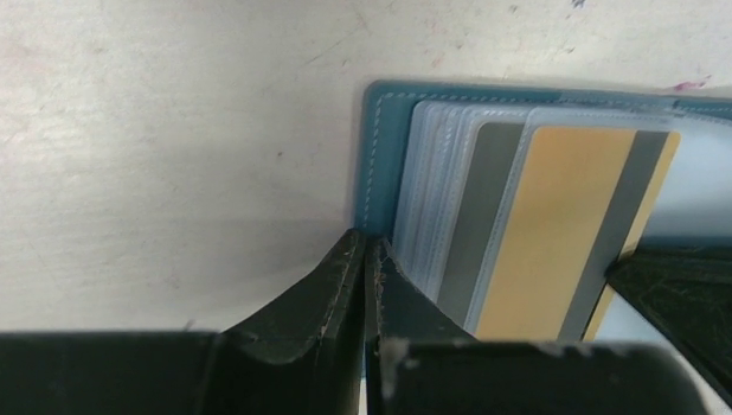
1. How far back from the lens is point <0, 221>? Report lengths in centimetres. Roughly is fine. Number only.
13
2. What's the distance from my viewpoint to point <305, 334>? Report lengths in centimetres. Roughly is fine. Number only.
8
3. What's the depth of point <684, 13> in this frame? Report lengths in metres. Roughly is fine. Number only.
0.15
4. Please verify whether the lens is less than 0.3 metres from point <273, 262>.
Yep.
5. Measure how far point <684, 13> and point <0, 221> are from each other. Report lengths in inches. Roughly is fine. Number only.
8
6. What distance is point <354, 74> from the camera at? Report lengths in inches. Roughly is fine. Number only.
5
